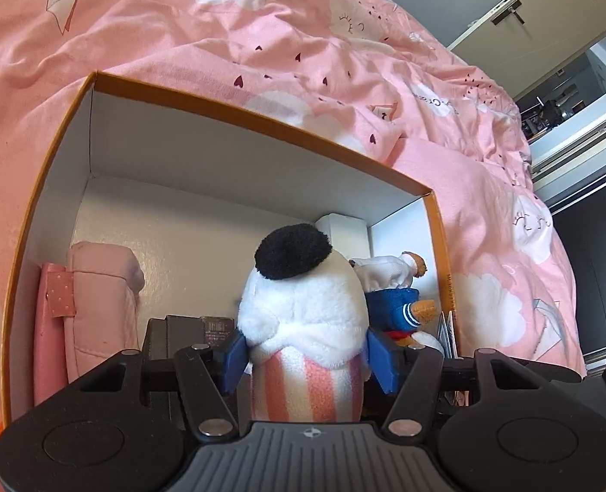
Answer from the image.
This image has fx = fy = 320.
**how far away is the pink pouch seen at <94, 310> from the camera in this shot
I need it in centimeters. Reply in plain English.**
Seen from the camera, the pink pouch seen at <94, 310> lies at a depth of 13.2 centimeters.

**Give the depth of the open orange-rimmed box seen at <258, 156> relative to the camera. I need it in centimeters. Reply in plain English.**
The open orange-rimmed box seen at <258, 156> is at a depth of 23.9 centimeters.

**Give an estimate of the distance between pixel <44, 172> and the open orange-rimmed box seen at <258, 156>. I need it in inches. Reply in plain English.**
The distance from pixel <44, 172> to the open orange-rimmed box seen at <258, 156> is 6.2 inches.

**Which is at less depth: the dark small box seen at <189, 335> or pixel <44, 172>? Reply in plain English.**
Looking at the dark small box seen at <189, 335> and pixel <44, 172>, what sits nearer the lens is pixel <44, 172>.

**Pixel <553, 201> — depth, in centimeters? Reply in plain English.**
Pixel <553, 201> sits 158.9 centimeters from the camera.

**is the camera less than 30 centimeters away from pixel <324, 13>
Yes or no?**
no

